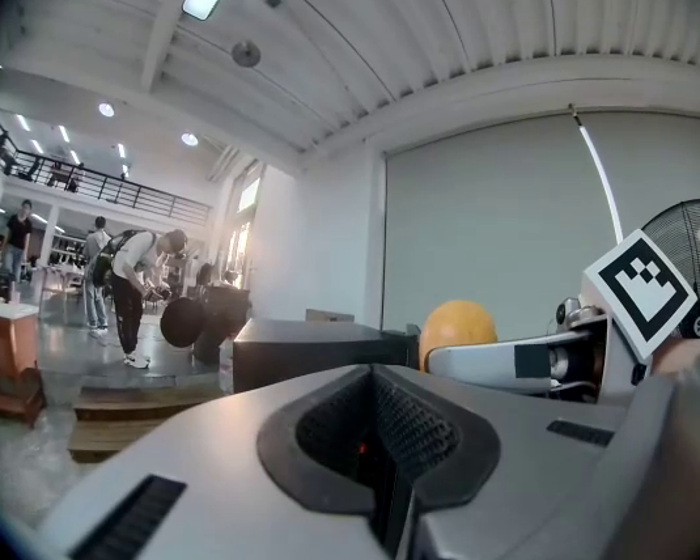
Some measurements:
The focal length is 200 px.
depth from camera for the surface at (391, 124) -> 1.64 m.
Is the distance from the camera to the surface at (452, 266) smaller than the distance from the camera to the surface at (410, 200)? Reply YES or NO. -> YES.
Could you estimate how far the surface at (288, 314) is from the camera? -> 2.40 m.
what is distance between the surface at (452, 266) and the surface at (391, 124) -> 1.52 m.
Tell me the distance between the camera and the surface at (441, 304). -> 1.46 m.
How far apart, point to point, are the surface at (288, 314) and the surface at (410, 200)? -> 1.88 m.
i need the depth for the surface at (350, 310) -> 1.74 m.
